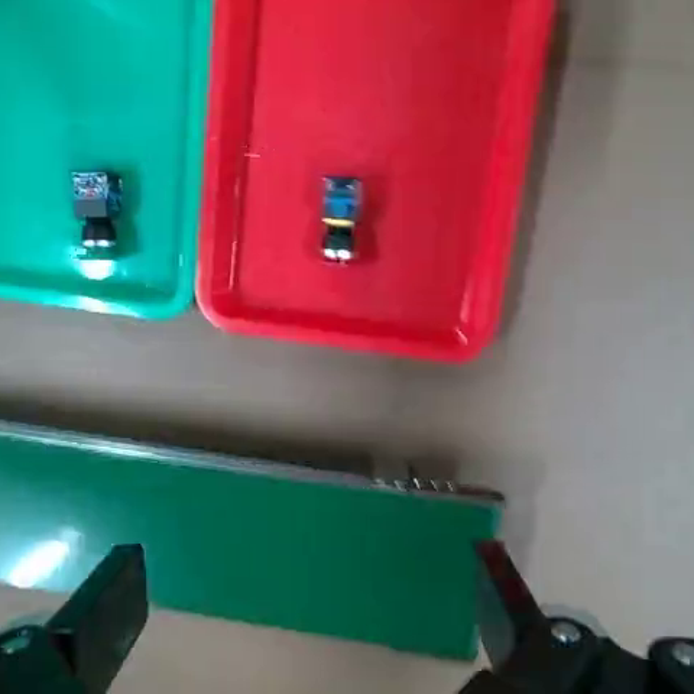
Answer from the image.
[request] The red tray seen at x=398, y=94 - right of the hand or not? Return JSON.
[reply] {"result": true}
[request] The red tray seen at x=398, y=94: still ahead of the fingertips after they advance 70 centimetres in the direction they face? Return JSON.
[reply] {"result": false}
